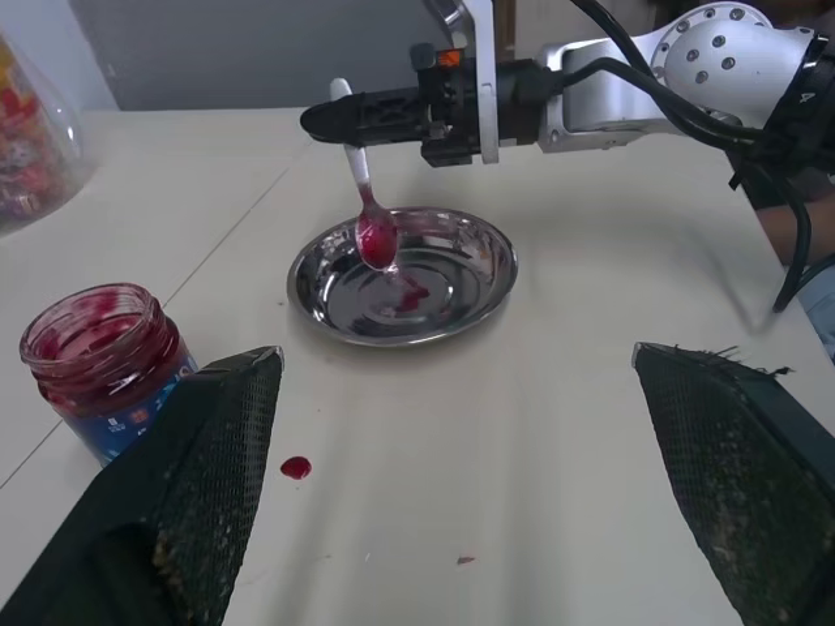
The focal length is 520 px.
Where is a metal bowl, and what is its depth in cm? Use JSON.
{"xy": [457, 266], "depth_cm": 33.7}
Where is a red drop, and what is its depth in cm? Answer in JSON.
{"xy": [296, 468], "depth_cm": 24.0}
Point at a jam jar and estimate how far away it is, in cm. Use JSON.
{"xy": [106, 355], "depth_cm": 19.6}
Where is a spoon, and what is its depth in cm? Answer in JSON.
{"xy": [375, 235], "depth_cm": 32.1}
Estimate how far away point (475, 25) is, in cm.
25.6
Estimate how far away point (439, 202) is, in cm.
41.6
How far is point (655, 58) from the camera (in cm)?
25.8
